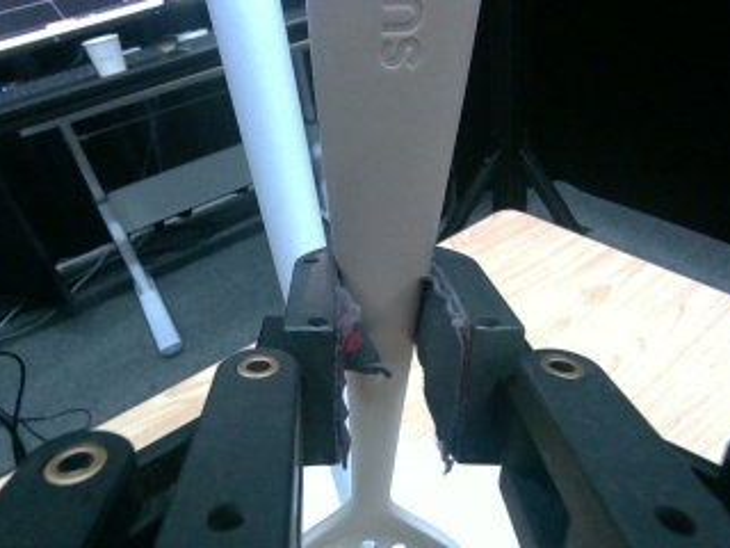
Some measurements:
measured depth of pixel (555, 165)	1.7 metres
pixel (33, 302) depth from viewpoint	1.6 metres
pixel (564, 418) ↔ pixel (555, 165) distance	1.8 metres
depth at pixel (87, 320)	1.6 metres
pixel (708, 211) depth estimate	1.4 metres
